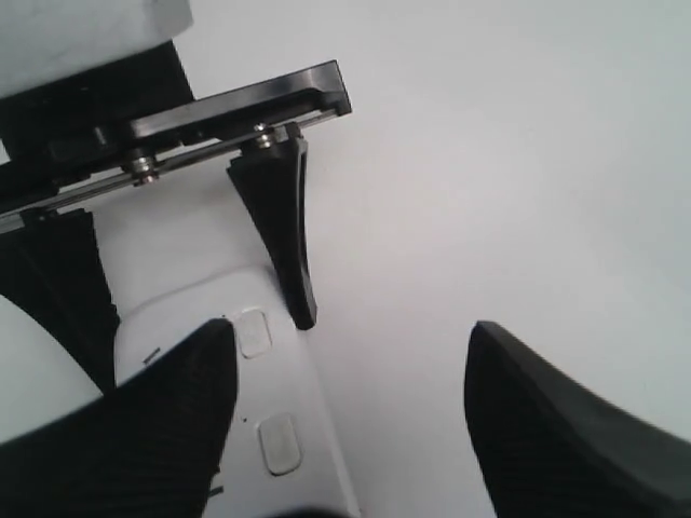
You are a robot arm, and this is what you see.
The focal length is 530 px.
Relative to the camera, the spot at [549, 228] sits at a depth of 9.4 inches.
Taking depth into account, the spot at [319, 125] and the spot at [133, 383] are 8.8 inches apart.
The distance between the camera and the spot at [319, 125] comes out to 11.5 inches.
From the spot at [549, 228] to the spot at [599, 423] it is 6.9 inches.
The spot at [599, 423] sits 3.0 inches from the camera.
Of the spot at [133, 383] and the spot at [230, 134], the camera is farther from the spot at [230, 134].
As the crow flies, the spot at [230, 134] to the spot at [333, 486] is 4.8 inches.
Between the spot at [333, 486] and the spot at [573, 157], the one closer to the camera is the spot at [333, 486].
